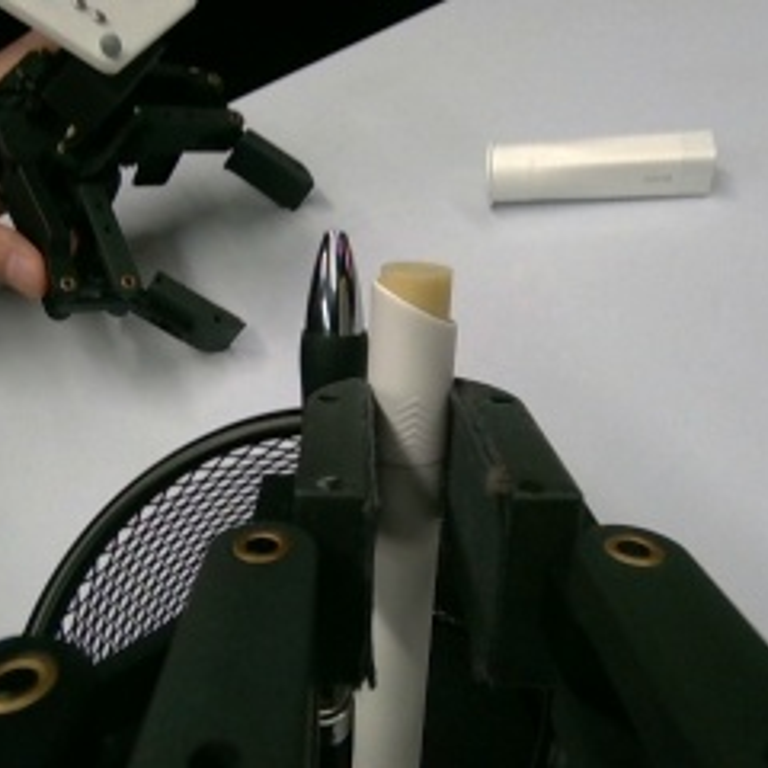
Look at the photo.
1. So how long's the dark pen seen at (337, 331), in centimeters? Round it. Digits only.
2
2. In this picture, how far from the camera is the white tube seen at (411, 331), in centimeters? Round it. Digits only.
9
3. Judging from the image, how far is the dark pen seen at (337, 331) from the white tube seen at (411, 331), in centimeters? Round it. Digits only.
1
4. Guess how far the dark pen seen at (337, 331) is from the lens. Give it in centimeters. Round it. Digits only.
10
